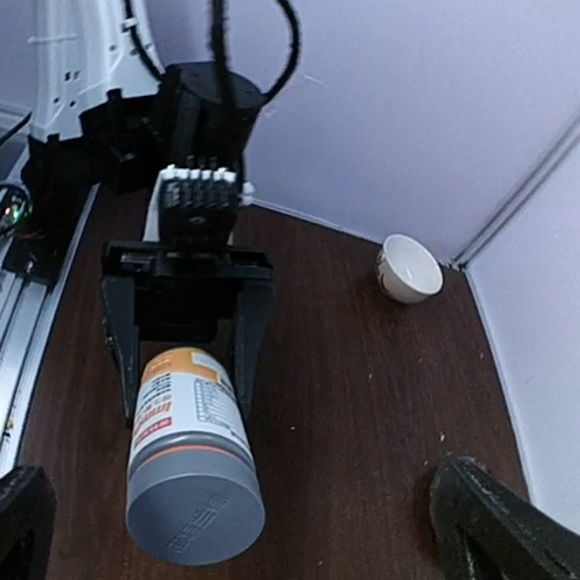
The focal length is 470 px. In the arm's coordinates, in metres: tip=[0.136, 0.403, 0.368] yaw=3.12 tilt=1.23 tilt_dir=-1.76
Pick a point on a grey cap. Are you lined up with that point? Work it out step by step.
Grey cap: pixel (194, 505)
Where the gripper would land if lowered straight down: (155, 540)
Error right in the picture ≈ 0.009 m
Error up in the picture ≈ 0.012 m
Picture right, in the arm's axes = (cos(yaw), sin(yaw)) = (cos(3.12), sin(3.12)) = (-1.000, 0.022)
Picture up, in the arm's axes = (-sin(yaw), cos(yaw)) = (-0.022, -1.000)
Move = error right * picture right + error up * picture up = 0.009 * (-1.000, 0.022) + 0.012 * (-0.022, -1.000) = (-0.009, -0.012) m
Goal = tip + move = (0.136, 0.403) + (-0.009, -0.012) = (0.127, 0.391) m
Length of the move = sqrt((-0.009)^2 + (-0.012)^2) = 0.015 m
Lined up (within 0.02 m)? 0.015 < 0.02, so yes
